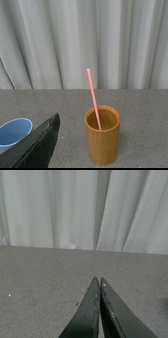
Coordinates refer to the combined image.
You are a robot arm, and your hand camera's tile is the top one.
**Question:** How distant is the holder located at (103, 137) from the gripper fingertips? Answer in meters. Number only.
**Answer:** 0.205

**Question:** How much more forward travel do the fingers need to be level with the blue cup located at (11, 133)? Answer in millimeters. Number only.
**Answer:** 161

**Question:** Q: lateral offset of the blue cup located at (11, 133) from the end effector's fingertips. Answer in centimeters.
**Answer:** 23.9 to the left

